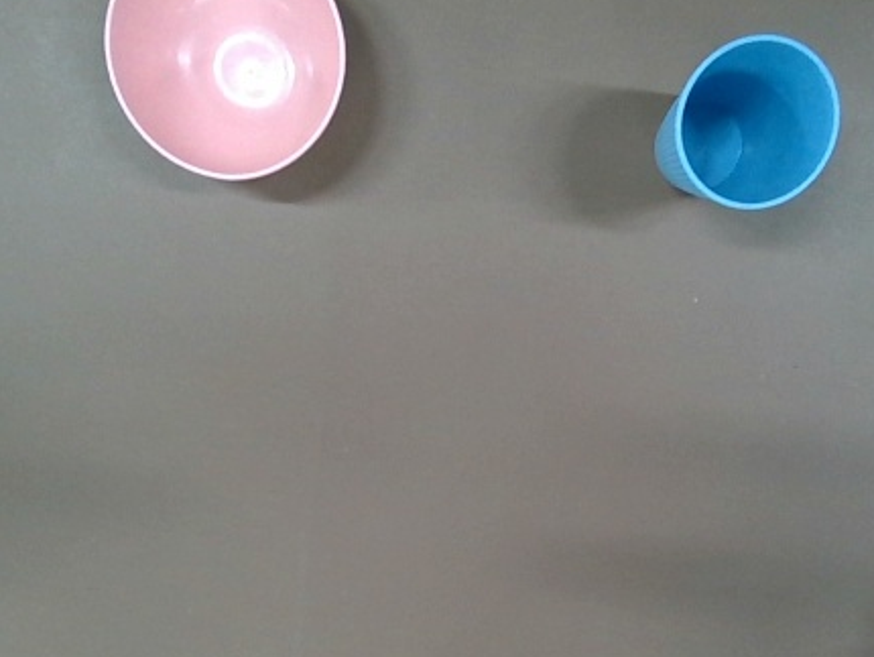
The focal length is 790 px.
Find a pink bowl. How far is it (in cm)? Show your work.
Location: (222, 43)
Endpoints: (108, 66), (344, 66)
Apparent span = 344 − 108 = 236 px
True span ≈ 13.2 cm
Distance = focal length × true span / apparent span = 790 × 13.2 / 236 = 44.2 cm
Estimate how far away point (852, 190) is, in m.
0.502
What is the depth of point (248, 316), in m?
0.529
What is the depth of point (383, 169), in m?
0.503
